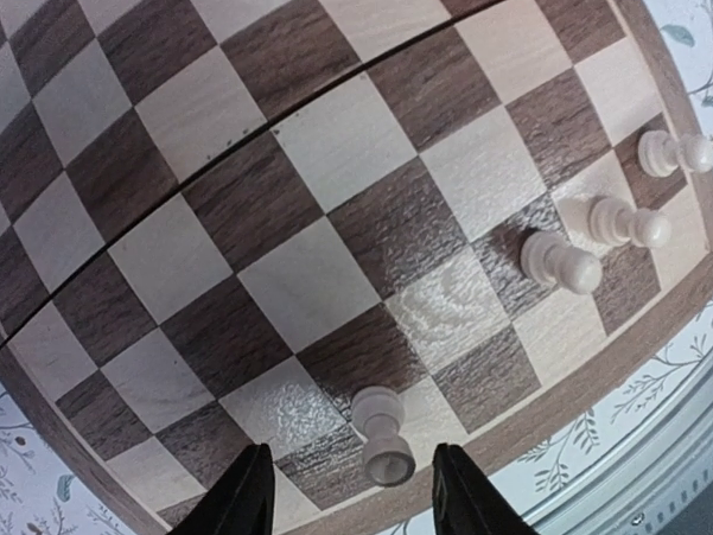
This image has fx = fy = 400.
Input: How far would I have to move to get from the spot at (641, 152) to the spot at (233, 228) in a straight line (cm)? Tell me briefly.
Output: Measured point to point, the spot at (641, 152) and the spot at (233, 228) are 13.4 centimeters apart.
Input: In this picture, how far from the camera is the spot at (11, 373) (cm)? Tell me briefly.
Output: Seen from the camera, the spot at (11, 373) lies at a depth of 11.2 centimeters.
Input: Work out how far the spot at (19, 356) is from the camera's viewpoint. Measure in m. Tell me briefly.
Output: In this image, the depth of the spot at (19, 356) is roughly 0.111 meters.
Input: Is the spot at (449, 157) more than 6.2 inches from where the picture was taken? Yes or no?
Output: no
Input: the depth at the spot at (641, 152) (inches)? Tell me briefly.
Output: The z-distance from the camera to the spot at (641, 152) is 4.4 inches.
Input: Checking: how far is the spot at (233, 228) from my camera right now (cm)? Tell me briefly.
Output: The estimated depth of the spot at (233, 228) from the camera is 10.8 centimeters.
